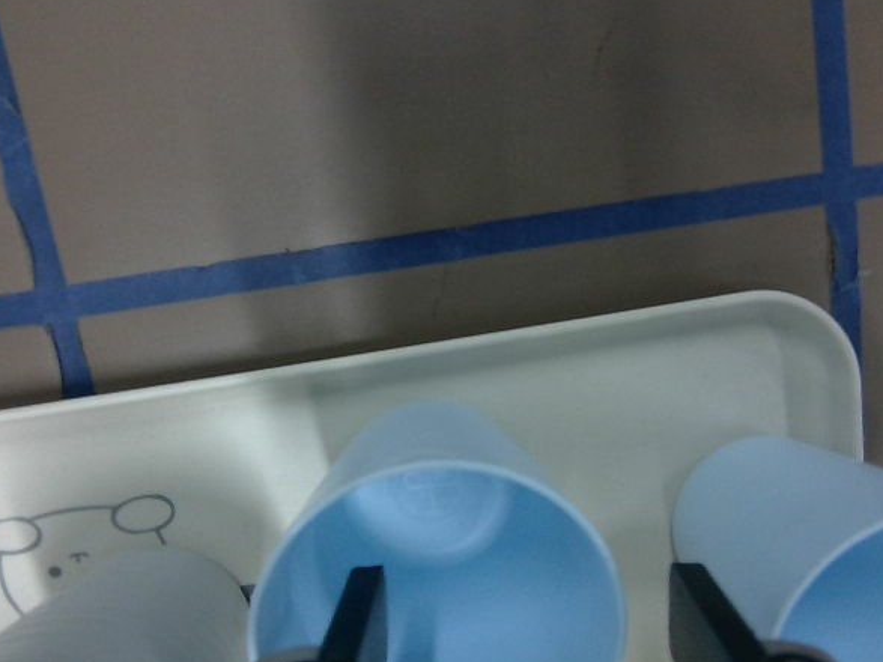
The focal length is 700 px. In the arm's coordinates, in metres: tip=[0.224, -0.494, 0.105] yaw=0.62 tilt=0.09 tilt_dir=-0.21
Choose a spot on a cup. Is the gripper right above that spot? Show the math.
Cup: at (506, 607)
Spot straight below the gripper: (497, 489)
Gap right in the image: about -0.001 m
Gap up in the image: about -0.027 m
Image right, in the arm's axes = (cos(yaw), sin(yaw)) = (cos(0.62), sin(0.62)) = (0.814, 0.581)
Image up, in the arm's axes = (-sin(yaw), cos(yaw)) = (-0.581, 0.814)
Move = gap right * image right + gap up * image up = -0.001 * (0.814, 0.581) + (-0.027) * (-0.581, 0.814) = (0.015, -0.023) m
New position = tip + move = (0.224, -0.494) + (0.015, -0.023) = (0.239, -0.517) m
Length of the move = sqrt(0.015^2 + (-0.023)^2) = 0.027 m
Lined up (within 0.02 m)? 0.027 >= 0.02, so no
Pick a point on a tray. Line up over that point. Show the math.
Tray: at (205, 465)
Spot straight below the gripper: (497, 489)
Gap right in the image: about -0.097 m
Gap up in the image: about 0.008 m
Image right, in the arm's axes = (cos(yaw), sin(yaw)) = (cos(0.62), sin(0.62)) = (0.814, 0.581)
Image up, in the arm's axes = (-sin(yaw), cos(yaw)) = (-0.581, 0.814)
Move = gap right * image right + gap up * image up = -0.097 * (0.814, 0.581) + 0.008 * (-0.581, 0.814) = (-0.084, -0.050) m
New position = tip + move = (0.224, -0.494) + (-0.084, -0.050) = (0.140, -0.544) m
Length of the move = sqrt((-0.084)^2 + (-0.050)^2) = 0.098 m
Lined up before the move (within 0.02 m)? 0.098 >= 0.02, so no
